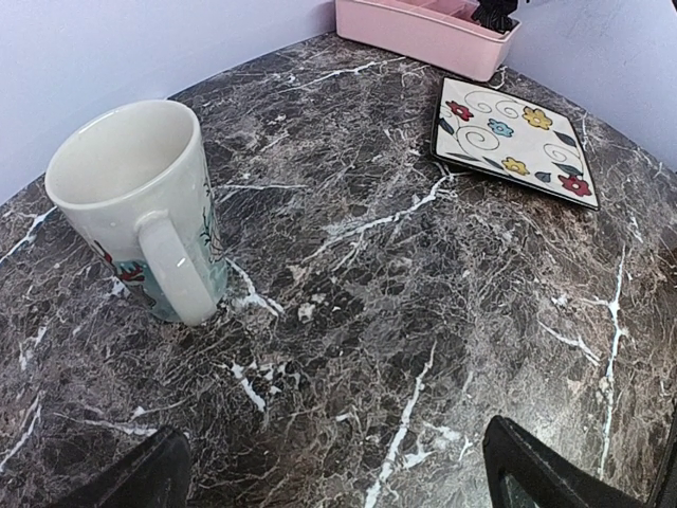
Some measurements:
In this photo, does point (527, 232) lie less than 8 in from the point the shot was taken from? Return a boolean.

False

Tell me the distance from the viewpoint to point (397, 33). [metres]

0.512 m.

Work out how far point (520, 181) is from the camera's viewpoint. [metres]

0.338 m.

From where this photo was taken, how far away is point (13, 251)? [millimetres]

286 mm.

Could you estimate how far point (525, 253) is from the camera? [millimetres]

307 mm.

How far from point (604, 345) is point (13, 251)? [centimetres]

58.9 cm.

